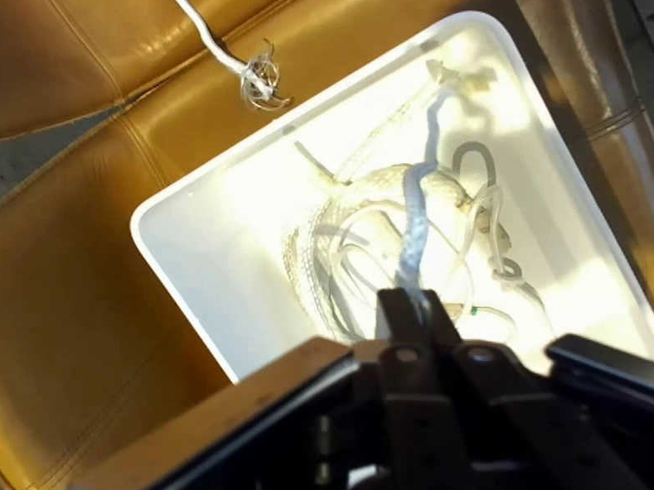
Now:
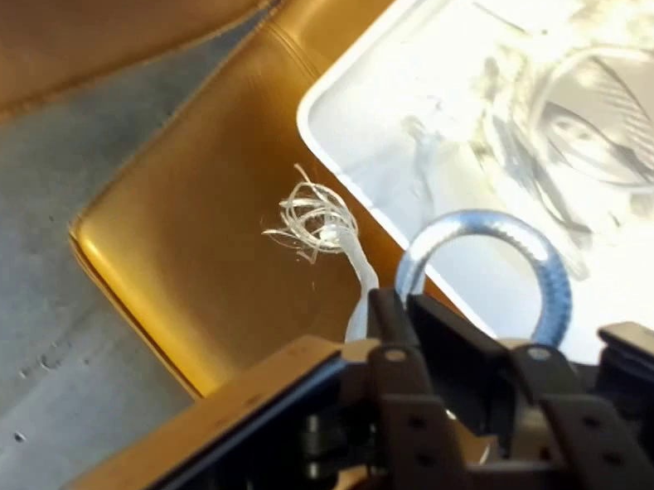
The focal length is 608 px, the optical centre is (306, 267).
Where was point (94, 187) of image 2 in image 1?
out of view
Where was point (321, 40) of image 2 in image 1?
[167, 141]
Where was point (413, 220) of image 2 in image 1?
[220, 321]
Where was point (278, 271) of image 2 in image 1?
[91, 349]
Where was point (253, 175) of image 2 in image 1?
[83, 258]
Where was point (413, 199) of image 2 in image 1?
[223, 301]
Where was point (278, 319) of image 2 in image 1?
[84, 395]
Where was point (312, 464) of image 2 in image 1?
on the gripper
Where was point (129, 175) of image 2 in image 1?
out of view
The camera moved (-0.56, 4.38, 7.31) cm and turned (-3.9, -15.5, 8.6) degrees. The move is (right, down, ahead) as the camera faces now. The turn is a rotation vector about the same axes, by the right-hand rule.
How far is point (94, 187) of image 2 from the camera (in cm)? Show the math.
Same point in image 1: out of view, so can't triangulate
Depth by eye ~ 53.7 cm
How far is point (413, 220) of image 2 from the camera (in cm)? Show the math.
Same point in image 1: (220, 321)
Lens distortion: small
Corrected for the turn = (220, 321) rotated by (3.9, 15.5, -8.6) degrees = (391, 279)
Shift in y = 279 - 220 = 59 px
Pixels from centre = 279 - 267 = 12 px
Depth = (focal length * move down - pixels from centre * move ahead) / shift = (608 * 4.38 - 12 * 7.31) / 59 = (2663.04 - 87.72) / 59 = 2575.32 / 59 = 43.6 cm
